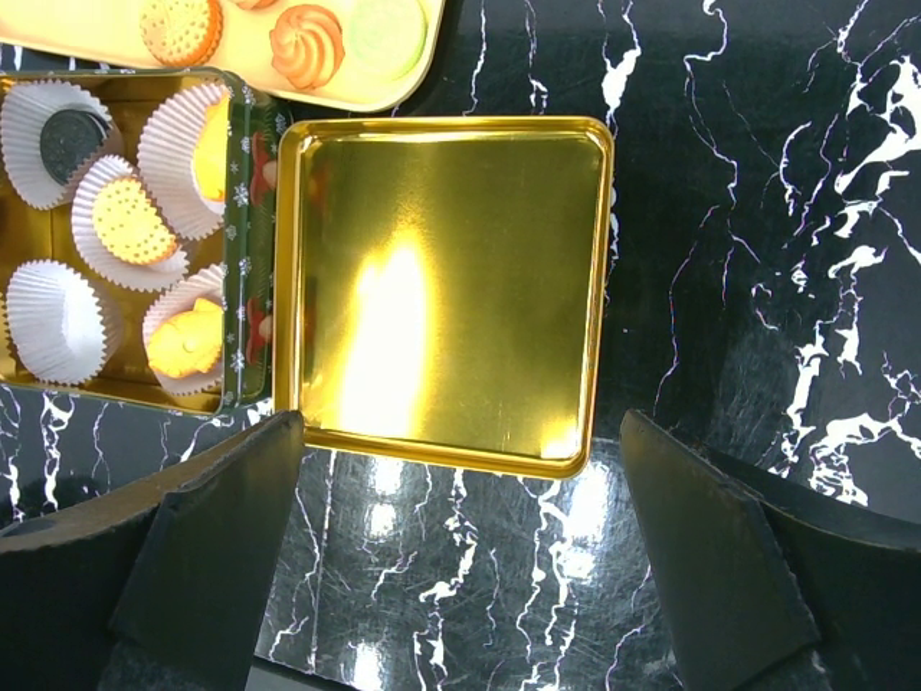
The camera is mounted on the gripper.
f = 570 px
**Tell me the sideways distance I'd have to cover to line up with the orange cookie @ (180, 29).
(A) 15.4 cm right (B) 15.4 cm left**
(B)

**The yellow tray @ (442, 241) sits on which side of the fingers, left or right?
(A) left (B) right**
(A)

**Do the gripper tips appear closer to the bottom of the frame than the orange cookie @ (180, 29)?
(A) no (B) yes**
(B)

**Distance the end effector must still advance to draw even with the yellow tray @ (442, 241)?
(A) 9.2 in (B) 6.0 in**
(B)

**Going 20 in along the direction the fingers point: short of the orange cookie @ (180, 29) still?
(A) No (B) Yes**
(A)

